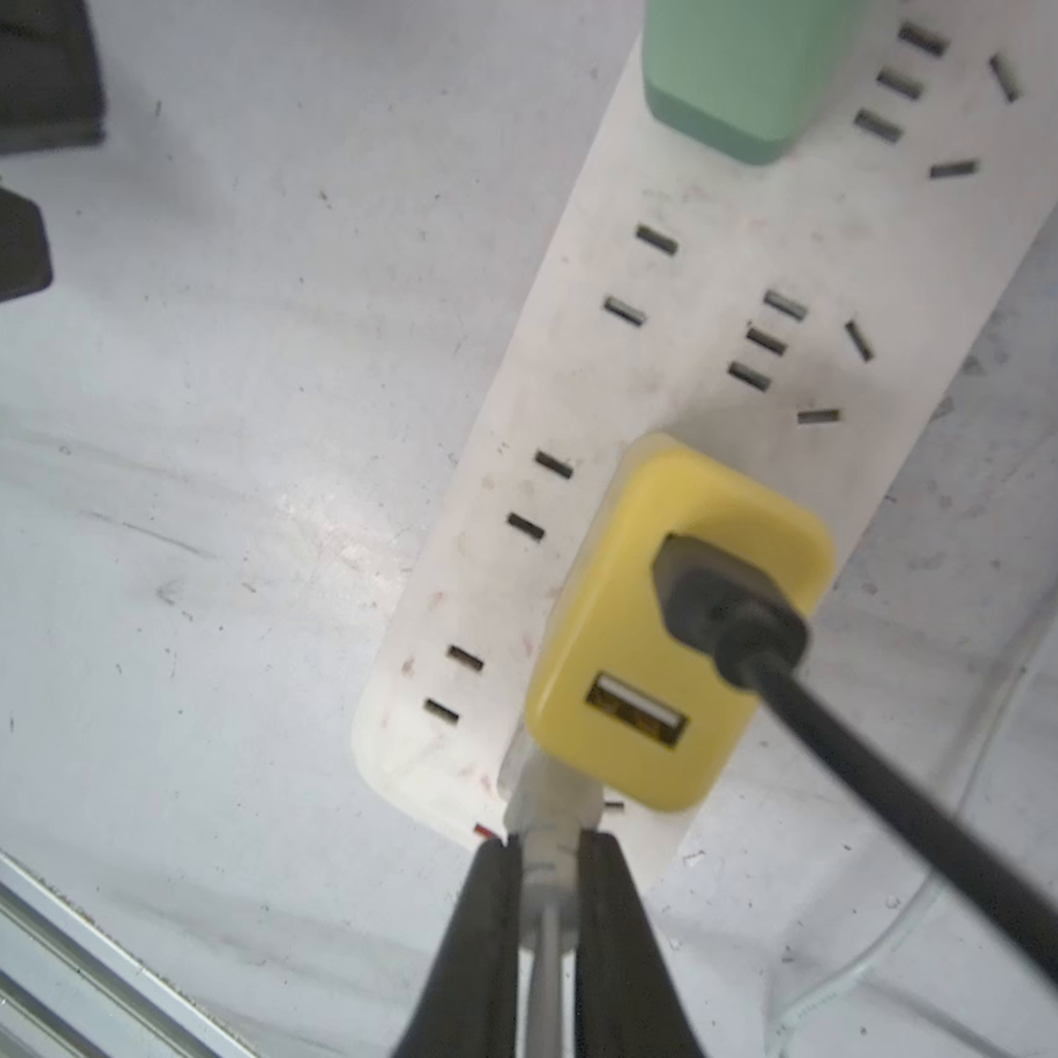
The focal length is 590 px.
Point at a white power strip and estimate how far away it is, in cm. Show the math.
Position in the image: (756, 310)
Edge pixels: (544, 263), (897, 470)
Size in pixels = sqrt((897 - 544)**2 + (470 - 263)**2) = 409 px
True size ~ 8.8 cm
Depth = focal length * true size / size in pixels = 590 * 8.8 / 409 = 12.7 cm
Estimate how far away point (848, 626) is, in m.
0.141
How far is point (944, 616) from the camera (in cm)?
13.8
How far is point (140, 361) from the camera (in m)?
0.156
